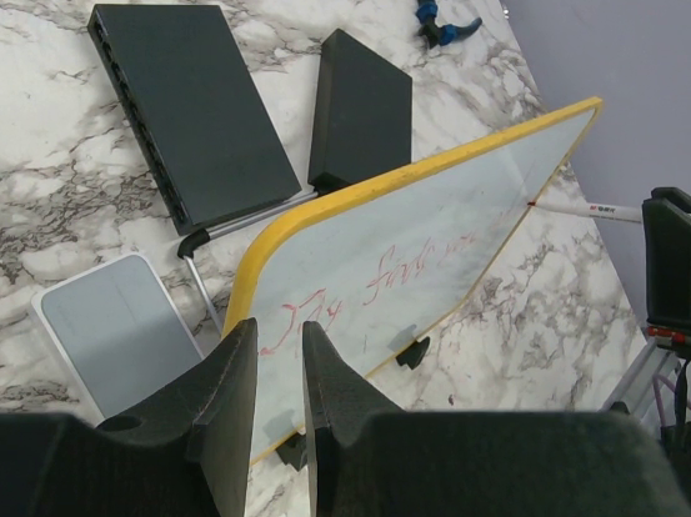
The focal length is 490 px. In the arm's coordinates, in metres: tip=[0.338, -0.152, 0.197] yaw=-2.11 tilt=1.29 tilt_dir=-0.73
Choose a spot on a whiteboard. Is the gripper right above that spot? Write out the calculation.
Whiteboard: pixel (376, 259)
Where the gripper would land: (121, 391)
Offset right in the picture ~ 0.058 m
Offset up in the picture ~ 0.043 m
Picture right, in the arm's axes = (cos(yaw), sin(yaw)) = (cos(-2.11), sin(-2.11)) = (-0.513, -0.858)
Picture up, in the arm's axes = (-sin(yaw), cos(yaw)) = (0.858, -0.513)
Move = offset right * picture right + offset up * picture up = 0.058 * (-0.513, -0.858) + 0.043 * (0.858, -0.513) = (0.007, -0.072) m
New position = tip + move = (0.338, -0.152) + (0.007, -0.072) = (0.345, -0.224) m
Length of the move = sqrt(0.007**2 + (-0.072)**2) = 0.072 m
Lined up (within 0.02 m)? 0.072 >= 0.02, so no
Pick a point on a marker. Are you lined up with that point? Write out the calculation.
Marker: pixel (599, 211)
Where the gripper would land: (121, 391)
Offset right in the picture ~ 0.246 m
Offset up in the picture ~ 0.115 m
Picture right, in the arm's axes = (cos(yaw), sin(yaw)) = (cos(-2.11), sin(-2.11)) = (-0.513, -0.858)
Picture up, in the arm's axes = (-sin(yaw), cos(yaw)) = (0.858, -0.513)
Move = offset right * picture right + offset up * picture up = 0.246 * (-0.513, -0.858) + 0.115 * (0.858, -0.513) = (-0.028, -0.270) m
New position = tip + move = (0.338, -0.152) + (-0.028, -0.270) = (0.310, -0.422) m
Length of the move = sqrt((-0.028)**2 + (-0.270)**2) = 0.271 m
Lined up (within 0.02 m)? 0.271 >= 0.02, so no
